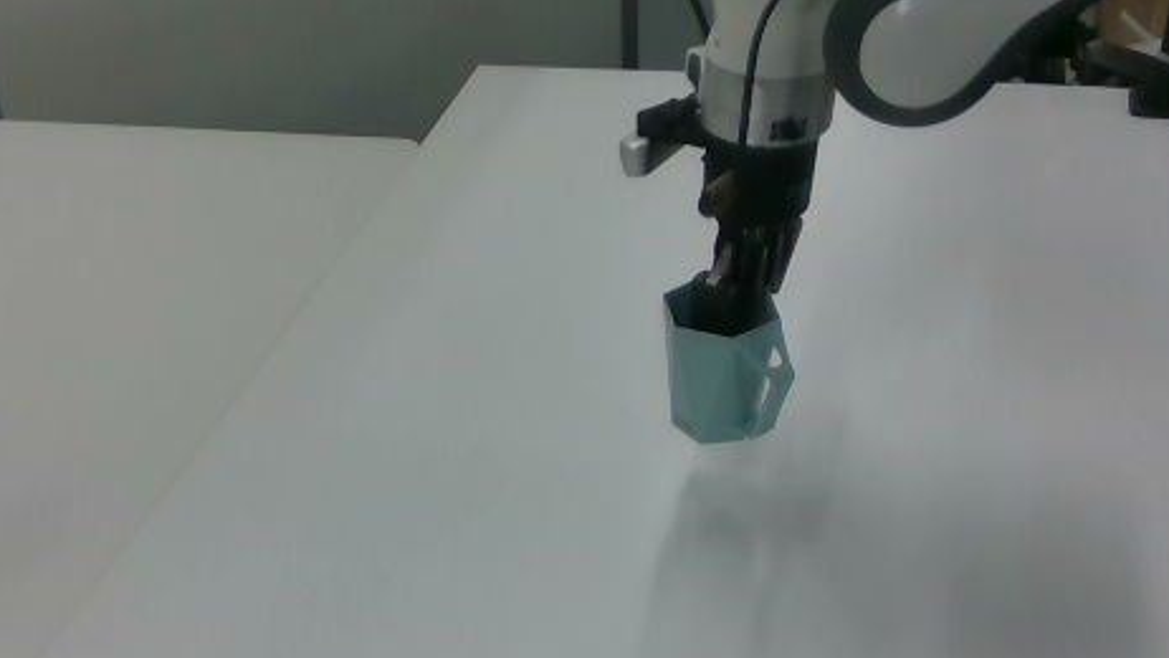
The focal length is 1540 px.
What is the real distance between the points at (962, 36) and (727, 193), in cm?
22.0
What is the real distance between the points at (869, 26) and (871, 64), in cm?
2.1
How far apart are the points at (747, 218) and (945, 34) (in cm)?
21.8
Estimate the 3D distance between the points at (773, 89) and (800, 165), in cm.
6.7
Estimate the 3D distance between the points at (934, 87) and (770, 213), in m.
0.187
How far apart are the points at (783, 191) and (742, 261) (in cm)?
5.9
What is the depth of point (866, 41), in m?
0.875
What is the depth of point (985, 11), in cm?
85.2
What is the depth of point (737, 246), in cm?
106.6
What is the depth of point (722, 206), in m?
1.061
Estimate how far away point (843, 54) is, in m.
0.892
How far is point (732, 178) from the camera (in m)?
1.045
